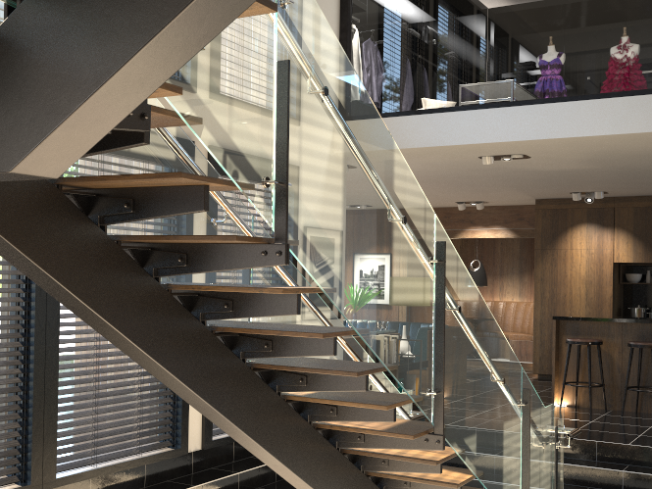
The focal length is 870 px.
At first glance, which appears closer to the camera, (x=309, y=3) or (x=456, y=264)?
(x=309, y=3)

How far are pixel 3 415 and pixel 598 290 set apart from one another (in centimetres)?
954

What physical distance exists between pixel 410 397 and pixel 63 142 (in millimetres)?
2713

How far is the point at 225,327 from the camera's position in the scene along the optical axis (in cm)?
356

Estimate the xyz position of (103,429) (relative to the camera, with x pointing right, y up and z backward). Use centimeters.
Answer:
(-164, -136, -631)

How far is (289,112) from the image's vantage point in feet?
10.2

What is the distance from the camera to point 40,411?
548 cm

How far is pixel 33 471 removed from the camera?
5428 millimetres

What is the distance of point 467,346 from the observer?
15.3 feet

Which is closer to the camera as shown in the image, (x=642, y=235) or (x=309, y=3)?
(x=309, y=3)

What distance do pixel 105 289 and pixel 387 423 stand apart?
74.3 inches

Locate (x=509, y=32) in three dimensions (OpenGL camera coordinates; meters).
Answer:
(6.85, 7.91, -32.97)

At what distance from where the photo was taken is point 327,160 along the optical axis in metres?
3.35

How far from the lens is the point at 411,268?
13.2ft

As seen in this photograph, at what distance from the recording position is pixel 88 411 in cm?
596

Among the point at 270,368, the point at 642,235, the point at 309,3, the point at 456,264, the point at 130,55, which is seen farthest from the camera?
the point at 642,235

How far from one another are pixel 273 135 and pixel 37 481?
3.50m

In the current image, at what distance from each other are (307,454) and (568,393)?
655cm

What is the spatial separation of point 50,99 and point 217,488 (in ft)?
18.3

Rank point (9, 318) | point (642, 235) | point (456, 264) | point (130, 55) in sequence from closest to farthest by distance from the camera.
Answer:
point (130, 55)
point (456, 264)
point (9, 318)
point (642, 235)

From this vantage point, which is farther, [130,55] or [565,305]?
[565,305]

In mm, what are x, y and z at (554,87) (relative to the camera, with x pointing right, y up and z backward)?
(7194, 4935, -27771)

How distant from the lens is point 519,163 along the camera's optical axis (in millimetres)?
9424
